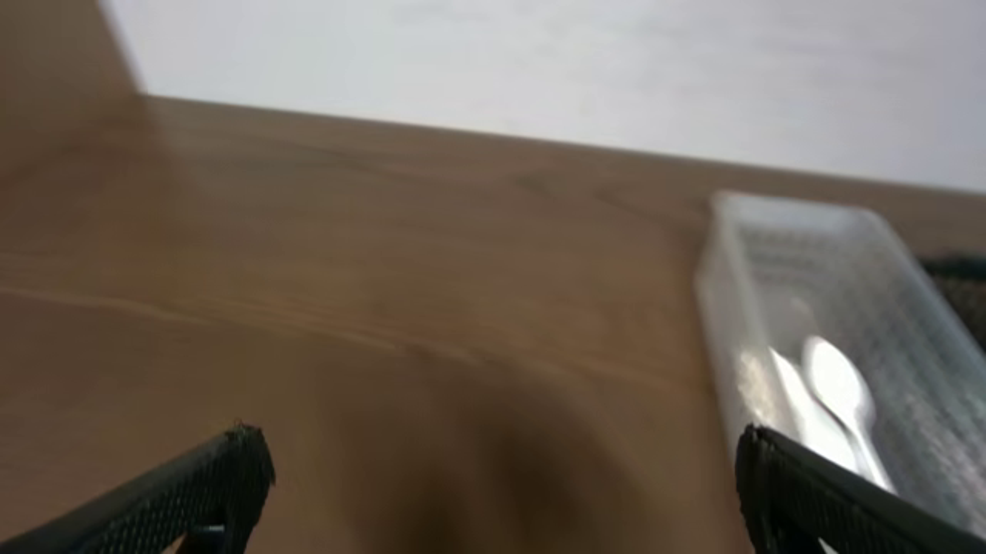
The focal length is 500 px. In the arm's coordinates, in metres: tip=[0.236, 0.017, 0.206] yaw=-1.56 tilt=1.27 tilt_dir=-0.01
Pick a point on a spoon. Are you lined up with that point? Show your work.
Spoon: pixel (834, 377)
Where the gripper would land if it went straight down: below the picture
Offset right in the picture ≈ 0.263 m
Offset up in the picture ≈ 0.171 m
Picture right, in the arm's axes = (cos(yaw), sin(yaw)) = (cos(-1.56), sin(-1.56)) = (0.011, -1.000)
Picture up, in the arm's axes = (-sin(yaw), cos(yaw)) = (1.000, 0.011)
Move = offset right × picture right + offset up × picture up = 0.263 × (0.011, -1.000) + 0.171 × (1.000, 0.011) = (0.174, -0.261) m
Target = tip + move = (0.236, 0.017) + (0.174, -0.261) = (0.410, -0.244) m
Length of the move = √(0.174² + (-0.261)²) = 0.314 m
Lined up (within 0.02 m)? 0.314 ≥ 0.02, so no
